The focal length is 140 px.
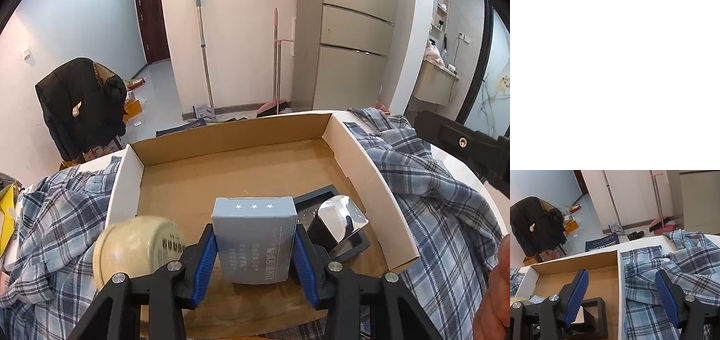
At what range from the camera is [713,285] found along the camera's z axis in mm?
146

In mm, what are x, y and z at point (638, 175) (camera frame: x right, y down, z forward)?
(254, -845, 1245)

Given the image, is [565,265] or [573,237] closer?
[565,265]

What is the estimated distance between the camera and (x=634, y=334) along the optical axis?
0.172m

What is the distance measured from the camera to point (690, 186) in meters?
0.848

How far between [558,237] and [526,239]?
1.267ft

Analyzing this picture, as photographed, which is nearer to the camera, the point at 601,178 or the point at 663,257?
the point at 663,257

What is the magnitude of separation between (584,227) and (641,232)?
104.6cm

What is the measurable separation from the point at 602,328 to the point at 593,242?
5.244 feet

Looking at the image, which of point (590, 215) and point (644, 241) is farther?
point (590, 215)

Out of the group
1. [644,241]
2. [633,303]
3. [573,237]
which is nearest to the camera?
[633,303]

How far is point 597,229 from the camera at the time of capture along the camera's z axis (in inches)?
77.89

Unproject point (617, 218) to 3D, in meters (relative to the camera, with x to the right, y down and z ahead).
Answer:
(0.028, -0.439, 1.573)

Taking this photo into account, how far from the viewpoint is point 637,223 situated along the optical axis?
5.404ft

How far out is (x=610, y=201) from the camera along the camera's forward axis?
4.901 feet

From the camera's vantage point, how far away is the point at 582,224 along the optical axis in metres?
2.285

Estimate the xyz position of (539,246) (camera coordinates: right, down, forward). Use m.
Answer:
(-0.855, -0.074, 1.347)

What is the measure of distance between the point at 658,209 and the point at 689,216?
35.1 cm

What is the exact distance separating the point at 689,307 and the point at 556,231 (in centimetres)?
149.5

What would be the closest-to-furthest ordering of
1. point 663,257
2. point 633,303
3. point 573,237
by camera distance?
1. point 633,303
2. point 663,257
3. point 573,237

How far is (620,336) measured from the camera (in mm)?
140

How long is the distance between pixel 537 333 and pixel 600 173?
4.994ft

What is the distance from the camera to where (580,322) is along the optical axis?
15.6 centimetres
